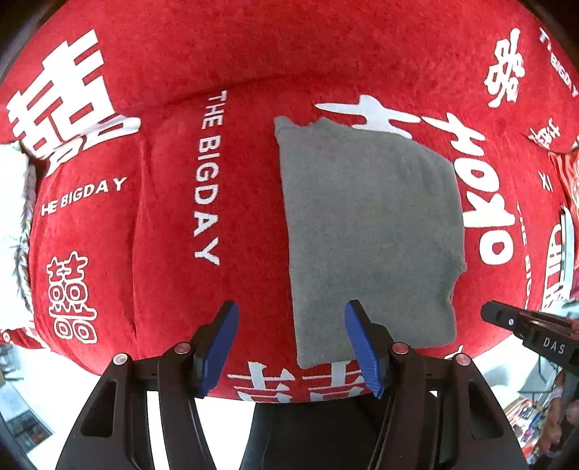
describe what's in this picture A grey piece of clothing lies on a red blanket with white lettering and characters, with black gripper parts along the bottom and part of a person's hand at the lower right.
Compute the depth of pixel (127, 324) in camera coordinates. ~259 mm
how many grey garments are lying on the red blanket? There is one grey garment on the blanket.
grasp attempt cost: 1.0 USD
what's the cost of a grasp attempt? A grasp attempt costs 1.0 USD.
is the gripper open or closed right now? The gripper is open.
